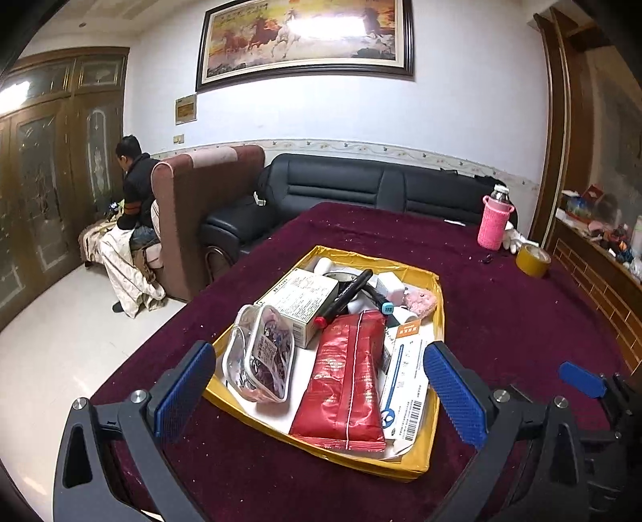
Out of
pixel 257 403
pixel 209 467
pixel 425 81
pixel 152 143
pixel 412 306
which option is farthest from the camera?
pixel 152 143

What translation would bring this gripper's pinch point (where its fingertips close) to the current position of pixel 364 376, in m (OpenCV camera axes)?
(0.041, 0.063, 0.079)

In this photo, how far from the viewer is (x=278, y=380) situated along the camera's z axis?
0.709 ft

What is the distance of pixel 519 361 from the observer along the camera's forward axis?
255mm

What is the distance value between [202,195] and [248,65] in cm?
131.1

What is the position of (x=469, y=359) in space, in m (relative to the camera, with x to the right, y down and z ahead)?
(0.199, 0.119, 0.271)

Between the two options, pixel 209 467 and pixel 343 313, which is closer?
pixel 209 467

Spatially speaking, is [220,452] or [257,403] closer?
[220,452]

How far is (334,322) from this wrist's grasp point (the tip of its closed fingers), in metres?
0.153

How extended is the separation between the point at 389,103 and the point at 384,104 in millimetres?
30

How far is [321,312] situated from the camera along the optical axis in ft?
0.950

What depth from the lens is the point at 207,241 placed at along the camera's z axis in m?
1.394

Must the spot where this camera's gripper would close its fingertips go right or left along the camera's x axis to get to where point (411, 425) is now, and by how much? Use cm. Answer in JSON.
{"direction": "right", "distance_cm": 7.7}

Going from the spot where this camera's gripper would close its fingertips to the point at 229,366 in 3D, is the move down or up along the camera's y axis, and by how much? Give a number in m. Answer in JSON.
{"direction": "down", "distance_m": 0.048}

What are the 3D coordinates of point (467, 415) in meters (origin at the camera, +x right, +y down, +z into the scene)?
(0.050, 0.049, 0.062)

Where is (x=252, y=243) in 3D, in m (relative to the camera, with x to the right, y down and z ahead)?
(-0.392, -0.156, 1.381)

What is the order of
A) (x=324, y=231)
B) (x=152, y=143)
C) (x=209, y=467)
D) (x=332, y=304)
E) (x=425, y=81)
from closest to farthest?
(x=209, y=467)
(x=332, y=304)
(x=324, y=231)
(x=425, y=81)
(x=152, y=143)

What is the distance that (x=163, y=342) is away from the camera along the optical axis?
26.2 centimetres

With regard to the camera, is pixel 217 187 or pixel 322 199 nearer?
pixel 217 187

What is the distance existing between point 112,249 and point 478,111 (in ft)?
9.184

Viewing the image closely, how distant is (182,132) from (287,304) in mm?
2581

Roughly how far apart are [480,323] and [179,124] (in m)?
2.809

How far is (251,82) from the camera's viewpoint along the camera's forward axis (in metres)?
1.580

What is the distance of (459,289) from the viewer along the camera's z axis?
0.418 meters

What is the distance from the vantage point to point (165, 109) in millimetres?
1832

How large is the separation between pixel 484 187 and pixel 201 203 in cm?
187.3

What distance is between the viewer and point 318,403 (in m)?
0.200
